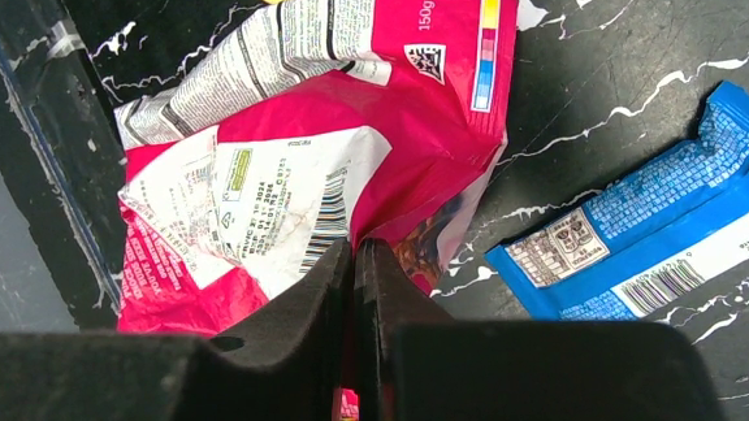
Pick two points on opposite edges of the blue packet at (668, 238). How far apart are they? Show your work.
True span: about 5.1 cm
Edges: (624, 178), (701, 284)
Apparent span = sqrt((701 - 624)^2 + (284 - 178)^2) = 131 px
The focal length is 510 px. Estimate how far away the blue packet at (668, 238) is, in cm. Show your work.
Depth = focal length * true span / apparent span = 510 * 5.1 / 131 = 19.9 cm
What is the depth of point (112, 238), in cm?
34.9
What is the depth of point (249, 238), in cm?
17.8
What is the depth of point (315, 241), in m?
0.161
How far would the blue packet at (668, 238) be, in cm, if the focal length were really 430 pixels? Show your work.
Depth = focal length * true span / apparent span = 430 * 5.1 / 131 = 16.7 cm
